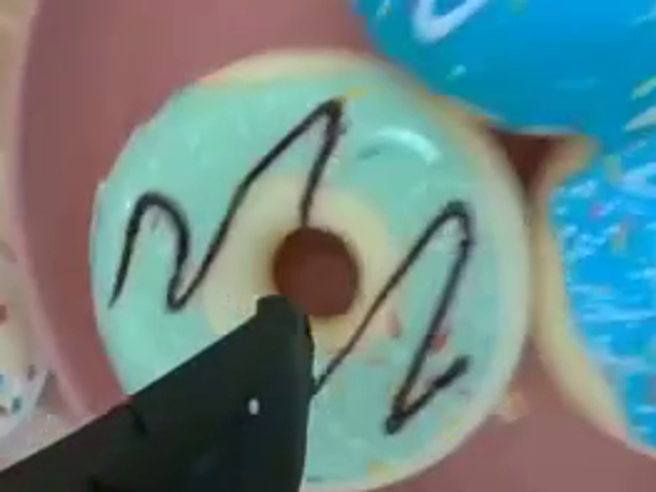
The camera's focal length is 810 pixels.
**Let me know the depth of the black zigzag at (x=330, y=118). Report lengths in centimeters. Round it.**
13

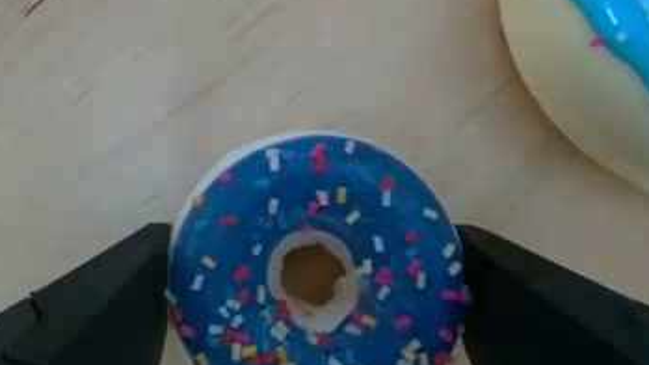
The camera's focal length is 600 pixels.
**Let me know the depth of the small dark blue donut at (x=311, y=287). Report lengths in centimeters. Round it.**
10

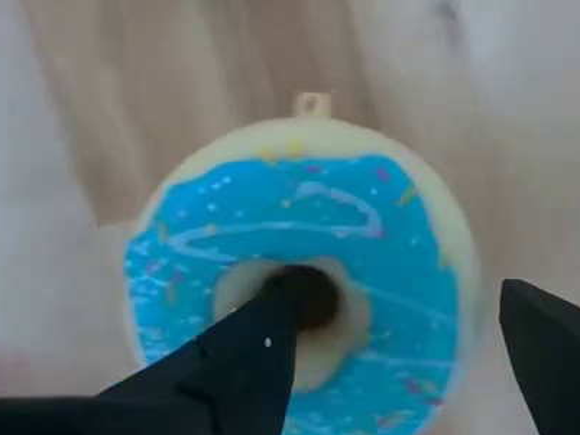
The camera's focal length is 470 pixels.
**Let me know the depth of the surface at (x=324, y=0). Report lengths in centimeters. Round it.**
11

